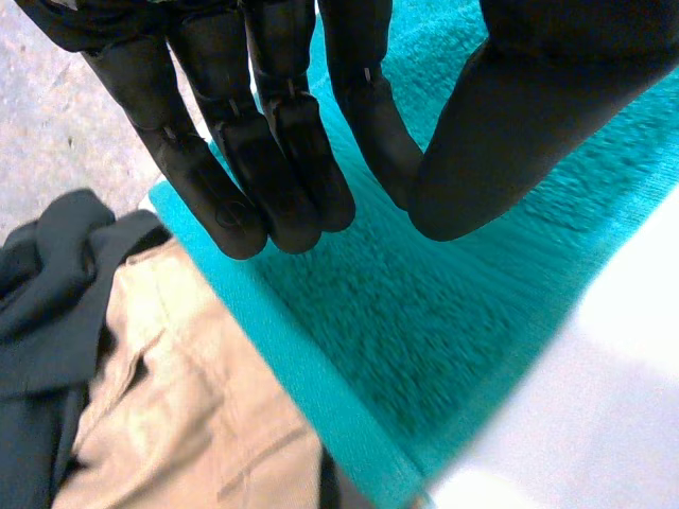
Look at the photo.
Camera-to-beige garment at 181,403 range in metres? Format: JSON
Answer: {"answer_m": 0.158}
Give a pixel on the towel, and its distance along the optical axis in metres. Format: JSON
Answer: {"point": [446, 338], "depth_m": 0.125}
